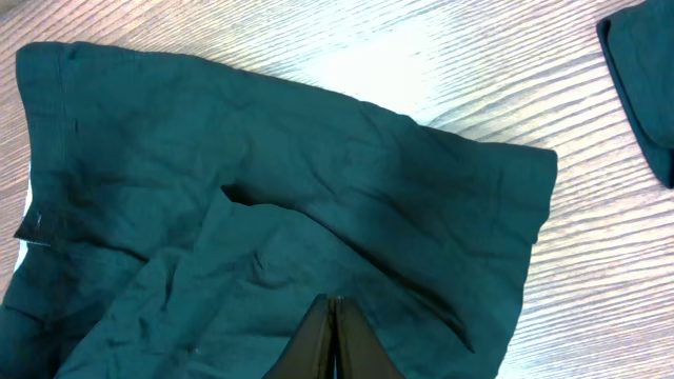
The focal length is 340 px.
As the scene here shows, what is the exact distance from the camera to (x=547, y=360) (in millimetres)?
303

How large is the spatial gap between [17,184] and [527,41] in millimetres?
532

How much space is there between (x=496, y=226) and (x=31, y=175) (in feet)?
1.515

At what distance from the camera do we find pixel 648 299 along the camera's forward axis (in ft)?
0.929

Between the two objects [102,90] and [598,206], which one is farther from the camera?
[102,90]

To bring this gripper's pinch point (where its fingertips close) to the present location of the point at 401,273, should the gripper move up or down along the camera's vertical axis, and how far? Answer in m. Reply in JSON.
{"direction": "down", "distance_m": 0.040}

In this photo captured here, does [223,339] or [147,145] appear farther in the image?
[147,145]

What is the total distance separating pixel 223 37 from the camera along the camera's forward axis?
0.317m

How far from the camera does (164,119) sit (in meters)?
0.323

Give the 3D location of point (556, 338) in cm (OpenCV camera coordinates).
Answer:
(19.7, 13.3, 29.9)

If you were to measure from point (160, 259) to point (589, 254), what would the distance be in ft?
1.239

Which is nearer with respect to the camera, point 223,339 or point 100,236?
point 223,339

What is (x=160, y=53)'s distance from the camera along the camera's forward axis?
1.036 ft

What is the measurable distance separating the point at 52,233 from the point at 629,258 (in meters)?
0.542

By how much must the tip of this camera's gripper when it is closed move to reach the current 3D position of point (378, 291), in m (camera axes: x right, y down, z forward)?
(0.039, 0.055, 0.202)

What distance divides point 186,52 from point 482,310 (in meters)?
0.358

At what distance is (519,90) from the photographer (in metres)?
0.280

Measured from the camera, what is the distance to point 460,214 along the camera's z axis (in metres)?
0.290

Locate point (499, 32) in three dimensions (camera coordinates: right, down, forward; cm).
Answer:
(13.6, -12.8, 27.8)

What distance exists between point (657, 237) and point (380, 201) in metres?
0.226

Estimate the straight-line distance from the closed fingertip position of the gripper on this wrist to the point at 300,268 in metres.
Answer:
0.214

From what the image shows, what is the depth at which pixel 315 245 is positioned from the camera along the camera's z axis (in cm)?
30.5

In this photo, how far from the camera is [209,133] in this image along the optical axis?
1.044 ft

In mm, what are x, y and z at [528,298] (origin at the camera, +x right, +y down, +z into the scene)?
(171, 97, 299)

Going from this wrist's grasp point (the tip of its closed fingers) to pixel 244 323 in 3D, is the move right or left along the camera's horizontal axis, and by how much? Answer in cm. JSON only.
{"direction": "left", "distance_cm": 7.5}
